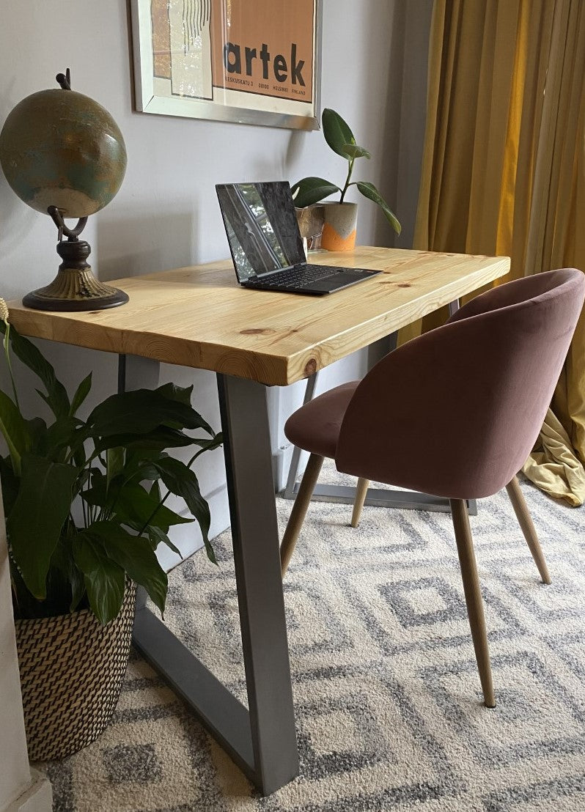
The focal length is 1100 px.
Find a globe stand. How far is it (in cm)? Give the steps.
Location: (74, 277)
Endpoints: (55, 206), (81, 310)
Size in the image = sqrt((81 - 55)^2 + (310 - 206)^2) = 107 px
Physical size: about 19.5 cm
Distance from the camera = focal length * physical size / size in the image = 1100 * 19.5 / 107 = 200.5 cm
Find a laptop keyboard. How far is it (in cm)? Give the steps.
Location: (293, 277)
Endpoints: (246, 284), (341, 269)
Size in the image = sqrt((341 - 246)^2 + (284 - 269)^2) = 96 px
Physical size: about 20.7 cm
Distance from the camera = focal length * physical size / size in the image = 1100 * 20.7 / 96 = 237.2 cm
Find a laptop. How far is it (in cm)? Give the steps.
Location: (274, 242)
Endpoints: (217, 186), (332, 292)
Size in the image = sqrt((332 - 217)^2 + (292 - 186)^2) = 156 px
Physical size: about 34.1 cm
Distance from the camera = focal length * physical size / size in the image = 1100 * 34.1 / 156 = 240.4 cm
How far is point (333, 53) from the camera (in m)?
3.025
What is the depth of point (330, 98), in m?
3.051
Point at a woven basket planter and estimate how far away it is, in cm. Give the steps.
Location: (72, 677)
Endpoints: (39, 760), (127, 583)
Size in the image = sqrt((127 - 39)^2 + (760 - 583)^2) = 198 px
Physical size: about 35.7 cm
Distance from the camera = focal length * physical size / size in the image = 1100 * 35.7 / 198 = 198.3 cm
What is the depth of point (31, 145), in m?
1.873
